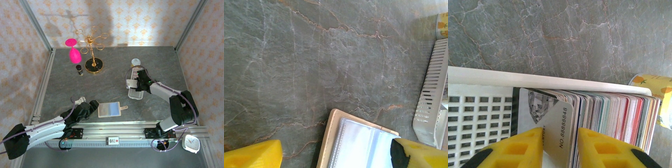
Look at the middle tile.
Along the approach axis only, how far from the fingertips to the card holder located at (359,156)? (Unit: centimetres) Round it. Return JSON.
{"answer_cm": 4}

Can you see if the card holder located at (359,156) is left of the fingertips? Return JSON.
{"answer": false}

